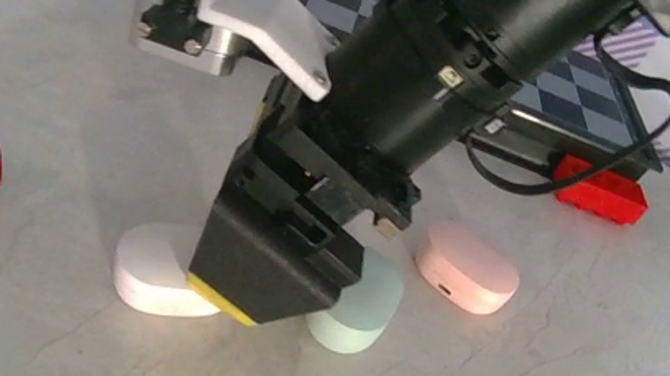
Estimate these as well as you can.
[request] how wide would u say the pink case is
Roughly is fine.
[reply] I'd estimate 55 mm.
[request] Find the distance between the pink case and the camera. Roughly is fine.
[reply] Approximately 357 mm.
